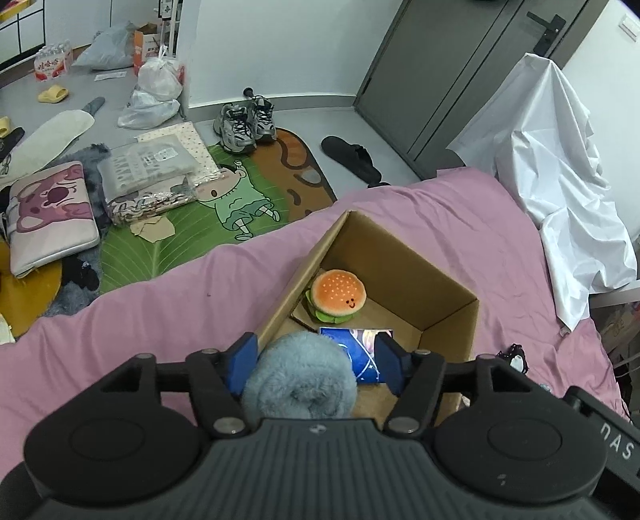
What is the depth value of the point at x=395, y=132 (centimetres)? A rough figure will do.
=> The depth is 133 centimetres.
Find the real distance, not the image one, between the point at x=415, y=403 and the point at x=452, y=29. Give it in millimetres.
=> 1393 millimetres or so.
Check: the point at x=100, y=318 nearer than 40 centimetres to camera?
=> yep
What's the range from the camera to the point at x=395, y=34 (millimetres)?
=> Maybe 1072 millimetres.
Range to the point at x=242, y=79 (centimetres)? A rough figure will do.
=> Somewhere near 101 centimetres.
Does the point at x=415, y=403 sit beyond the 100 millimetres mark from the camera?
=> nope
